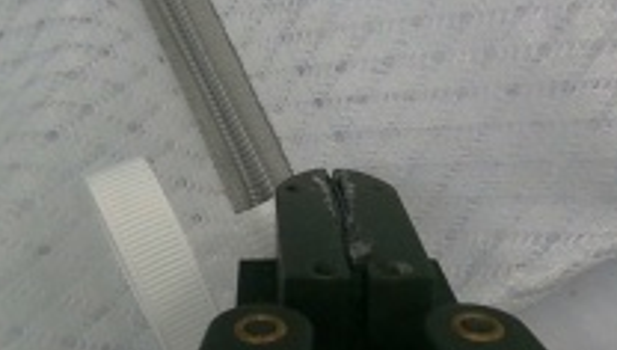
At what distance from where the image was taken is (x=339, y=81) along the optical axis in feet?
0.42

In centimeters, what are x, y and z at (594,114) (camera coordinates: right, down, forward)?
(5.0, -1.1, 11.5)

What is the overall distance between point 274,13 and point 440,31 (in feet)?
0.11

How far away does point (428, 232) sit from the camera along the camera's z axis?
0.333 feet

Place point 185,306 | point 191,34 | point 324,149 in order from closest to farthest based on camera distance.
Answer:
point 185,306 → point 324,149 → point 191,34

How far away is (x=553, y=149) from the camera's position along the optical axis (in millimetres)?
115

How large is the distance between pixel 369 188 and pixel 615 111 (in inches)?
1.98

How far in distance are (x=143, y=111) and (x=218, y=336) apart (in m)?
0.06

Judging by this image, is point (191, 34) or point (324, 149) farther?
point (191, 34)

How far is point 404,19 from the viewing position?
0.13 m

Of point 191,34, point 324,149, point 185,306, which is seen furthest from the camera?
point 191,34

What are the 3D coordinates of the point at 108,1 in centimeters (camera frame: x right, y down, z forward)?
(-4.3, -3.7, 13.9)

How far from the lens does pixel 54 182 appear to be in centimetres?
10.3

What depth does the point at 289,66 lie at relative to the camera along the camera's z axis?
12.6 centimetres

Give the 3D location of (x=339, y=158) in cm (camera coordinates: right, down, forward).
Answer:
(0.5, -0.3, 11.0)

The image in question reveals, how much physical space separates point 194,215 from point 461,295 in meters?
0.04

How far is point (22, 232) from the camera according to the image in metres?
0.10

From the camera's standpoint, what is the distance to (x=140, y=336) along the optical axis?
9.3cm

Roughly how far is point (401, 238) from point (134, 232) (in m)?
0.04

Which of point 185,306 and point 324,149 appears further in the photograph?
point 324,149

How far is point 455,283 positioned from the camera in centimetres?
9.5

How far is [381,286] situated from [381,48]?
6.6cm
